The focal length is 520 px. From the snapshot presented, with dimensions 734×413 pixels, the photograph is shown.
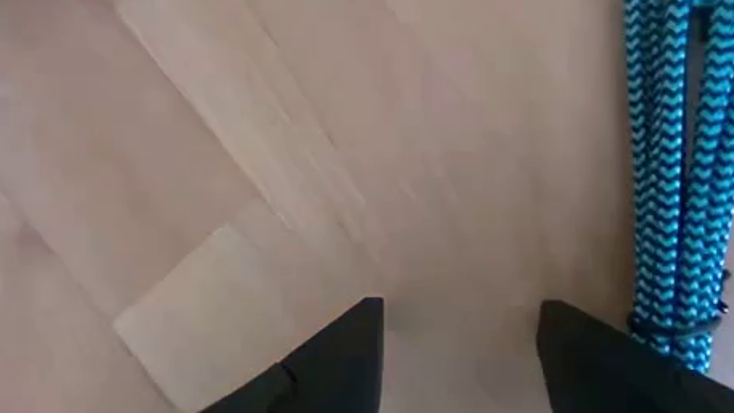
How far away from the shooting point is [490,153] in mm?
108

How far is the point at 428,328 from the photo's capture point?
110 mm

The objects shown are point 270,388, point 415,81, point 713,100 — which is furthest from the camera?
point 415,81

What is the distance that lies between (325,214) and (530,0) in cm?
6.2

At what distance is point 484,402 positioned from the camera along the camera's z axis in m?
0.108

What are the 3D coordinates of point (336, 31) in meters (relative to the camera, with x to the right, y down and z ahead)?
(-0.006, -0.037, 0.114)

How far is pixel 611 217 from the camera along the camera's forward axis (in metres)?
0.103

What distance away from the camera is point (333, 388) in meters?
0.067

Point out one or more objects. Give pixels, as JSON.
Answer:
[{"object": "bundled teal-and-black braided USB cable", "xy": [693, 137]}]

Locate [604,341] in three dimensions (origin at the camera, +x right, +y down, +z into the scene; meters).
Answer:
(0.038, 0.022, 0.080)

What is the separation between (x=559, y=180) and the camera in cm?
10.5

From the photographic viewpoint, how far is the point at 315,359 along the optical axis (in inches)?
2.98

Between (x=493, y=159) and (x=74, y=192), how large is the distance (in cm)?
9.4

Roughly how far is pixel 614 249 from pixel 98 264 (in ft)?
0.373

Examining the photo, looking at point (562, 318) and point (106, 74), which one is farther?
point (106, 74)

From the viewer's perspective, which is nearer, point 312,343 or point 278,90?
point 312,343

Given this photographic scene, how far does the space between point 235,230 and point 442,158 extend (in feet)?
0.158

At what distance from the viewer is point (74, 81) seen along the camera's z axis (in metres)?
0.125
